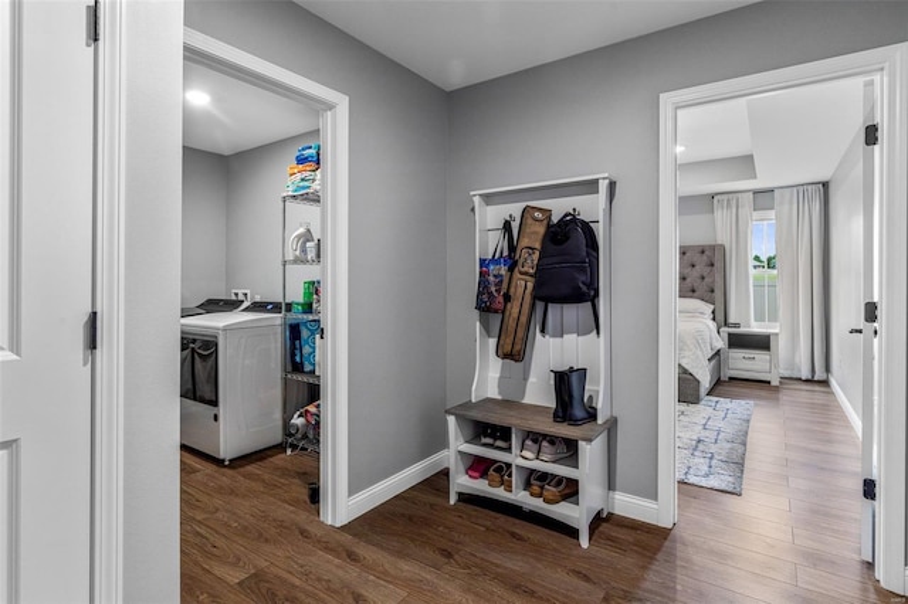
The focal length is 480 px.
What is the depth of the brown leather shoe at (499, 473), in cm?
260.0
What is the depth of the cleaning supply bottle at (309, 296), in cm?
351.2
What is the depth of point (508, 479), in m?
2.56
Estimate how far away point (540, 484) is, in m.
2.50
